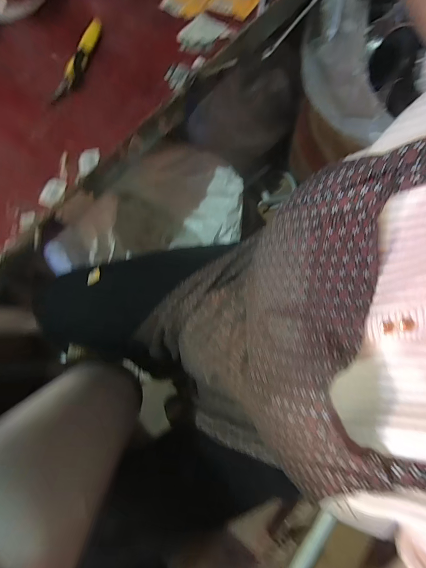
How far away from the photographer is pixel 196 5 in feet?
1.56

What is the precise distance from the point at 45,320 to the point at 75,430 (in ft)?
0.79

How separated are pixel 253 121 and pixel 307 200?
729mm

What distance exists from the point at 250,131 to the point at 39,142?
634 millimetres

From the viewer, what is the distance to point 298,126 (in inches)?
31.95

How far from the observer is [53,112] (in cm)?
45.2

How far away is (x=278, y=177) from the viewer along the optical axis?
3.263 feet

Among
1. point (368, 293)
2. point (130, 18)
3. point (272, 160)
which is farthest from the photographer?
point (272, 160)

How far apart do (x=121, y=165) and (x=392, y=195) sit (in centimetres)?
39.5

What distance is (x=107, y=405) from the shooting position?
13.86 inches

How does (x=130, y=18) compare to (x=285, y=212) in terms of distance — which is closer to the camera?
(x=285, y=212)

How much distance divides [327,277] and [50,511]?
0.909ft

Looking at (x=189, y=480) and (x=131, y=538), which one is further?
(x=189, y=480)

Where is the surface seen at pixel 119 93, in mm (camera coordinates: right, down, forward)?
(-147, -305, 457)

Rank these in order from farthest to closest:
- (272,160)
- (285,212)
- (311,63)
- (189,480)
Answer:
(272,160) → (311,63) → (189,480) → (285,212)

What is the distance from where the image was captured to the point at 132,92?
17.99 inches

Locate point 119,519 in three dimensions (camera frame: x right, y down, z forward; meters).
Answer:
(-0.115, 0.291, 0.374)

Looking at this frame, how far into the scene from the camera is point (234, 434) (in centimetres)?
39.8

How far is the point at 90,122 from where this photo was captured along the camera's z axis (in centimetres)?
45.0

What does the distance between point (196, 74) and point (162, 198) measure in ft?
0.93

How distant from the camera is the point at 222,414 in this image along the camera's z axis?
41.6cm

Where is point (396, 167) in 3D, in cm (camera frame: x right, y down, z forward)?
(12.5, -8.0, 18.7)
